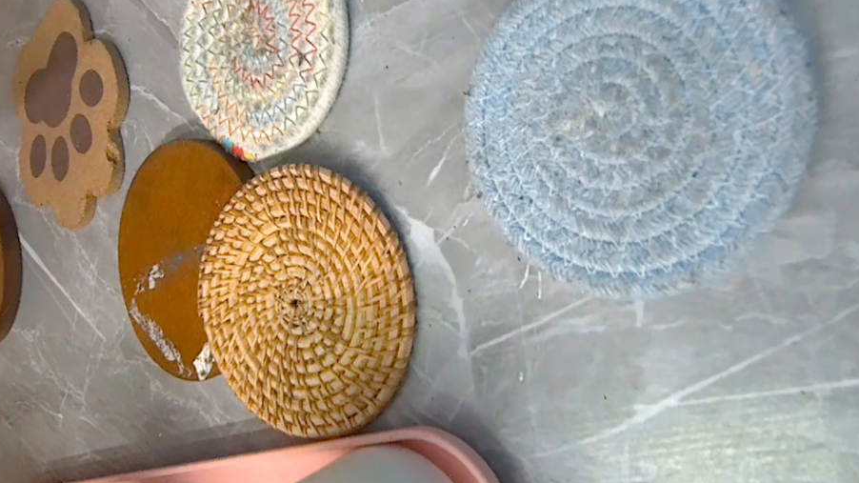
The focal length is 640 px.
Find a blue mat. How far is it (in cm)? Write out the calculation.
Position in the image: (636, 115)
Opposite edges: (471, 76), (810, 163)
Size in the image = √((810 - 471)² + (163 - 76)²) = 350 px
True size ≈ 10.7 cm
Depth = focal length × true size / size in the image = 640 × 10.7 / 350 = 19.6 cm
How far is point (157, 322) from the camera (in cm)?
32.3
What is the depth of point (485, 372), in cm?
23.5
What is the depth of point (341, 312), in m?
0.259
